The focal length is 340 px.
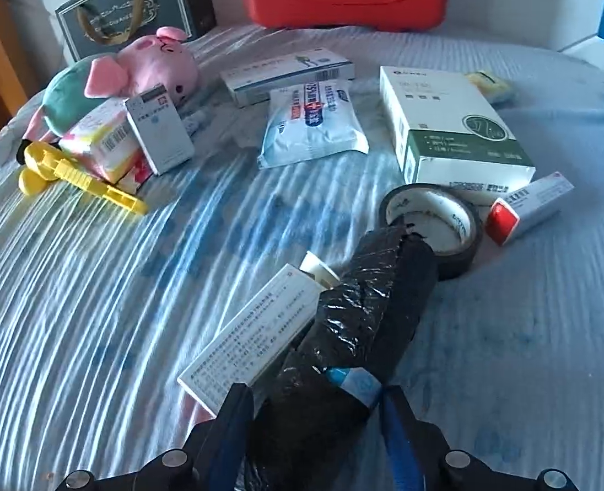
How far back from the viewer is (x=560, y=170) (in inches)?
8.30

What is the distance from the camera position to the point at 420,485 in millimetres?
61

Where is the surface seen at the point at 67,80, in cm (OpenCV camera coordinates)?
(-23.9, -18.2, 25.9)

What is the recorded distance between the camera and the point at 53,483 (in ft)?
0.35

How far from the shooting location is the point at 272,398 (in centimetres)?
10.4

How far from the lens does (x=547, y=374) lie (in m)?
0.12

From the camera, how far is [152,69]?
0.904ft

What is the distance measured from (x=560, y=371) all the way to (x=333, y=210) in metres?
0.15

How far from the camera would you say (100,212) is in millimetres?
226

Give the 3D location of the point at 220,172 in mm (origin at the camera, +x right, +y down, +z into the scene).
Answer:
(-57, -52, 231)

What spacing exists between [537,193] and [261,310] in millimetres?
163

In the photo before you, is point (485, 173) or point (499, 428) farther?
point (485, 173)

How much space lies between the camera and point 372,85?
30.0cm

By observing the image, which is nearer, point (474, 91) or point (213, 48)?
point (474, 91)

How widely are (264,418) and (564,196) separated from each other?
20.8 centimetres

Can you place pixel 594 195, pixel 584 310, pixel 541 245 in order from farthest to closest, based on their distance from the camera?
1. pixel 594 195
2. pixel 541 245
3. pixel 584 310

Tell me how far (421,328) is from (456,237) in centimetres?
5.9

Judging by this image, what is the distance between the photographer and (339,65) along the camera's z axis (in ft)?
0.97

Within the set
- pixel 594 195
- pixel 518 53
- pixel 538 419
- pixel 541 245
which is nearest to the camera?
pixel 538 419

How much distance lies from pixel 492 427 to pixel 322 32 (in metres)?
0.50

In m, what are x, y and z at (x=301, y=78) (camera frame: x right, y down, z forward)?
(-0.002, -0.157, 0.292)

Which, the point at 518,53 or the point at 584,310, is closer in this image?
the point at 584,310

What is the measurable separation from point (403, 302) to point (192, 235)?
13.0cm
